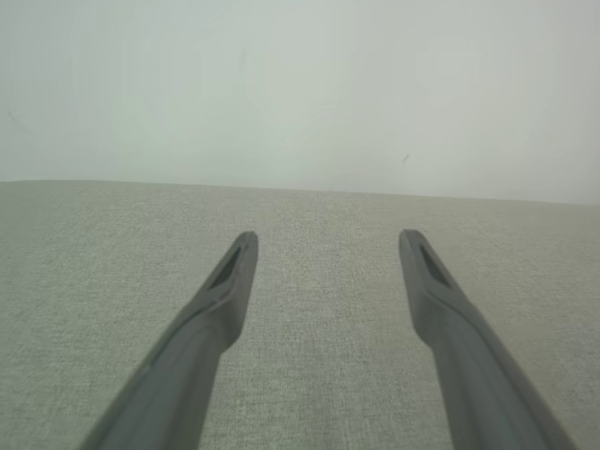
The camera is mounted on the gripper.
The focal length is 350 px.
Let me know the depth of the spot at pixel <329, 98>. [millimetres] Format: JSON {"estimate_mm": 522}
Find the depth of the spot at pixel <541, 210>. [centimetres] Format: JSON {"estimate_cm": 41.3}
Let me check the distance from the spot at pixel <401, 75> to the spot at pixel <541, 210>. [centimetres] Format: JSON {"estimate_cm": 27.5}
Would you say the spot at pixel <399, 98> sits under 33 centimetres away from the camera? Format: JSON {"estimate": false}
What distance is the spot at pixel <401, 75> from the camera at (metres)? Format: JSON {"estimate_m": 0.512}
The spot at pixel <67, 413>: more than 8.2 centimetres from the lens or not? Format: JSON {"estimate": true}
